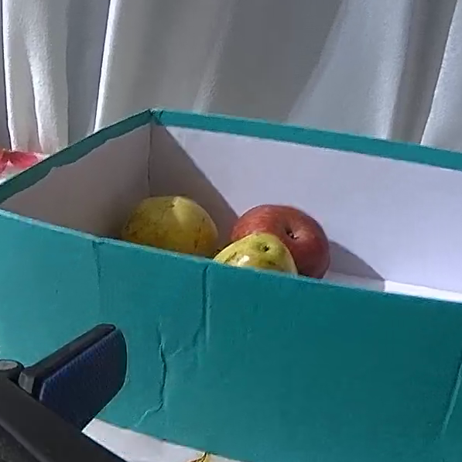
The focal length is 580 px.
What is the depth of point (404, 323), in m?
0.210
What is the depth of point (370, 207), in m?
0.417
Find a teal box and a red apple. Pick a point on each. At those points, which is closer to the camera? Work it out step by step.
Teal box: at (366, 374), depth ≈ 22.1 cm
Red apple: at (306, 238), depth ≈ 38.3 cm
Compare the depths: 22.1 < 38.3
Answer: teal box
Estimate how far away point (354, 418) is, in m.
0.231
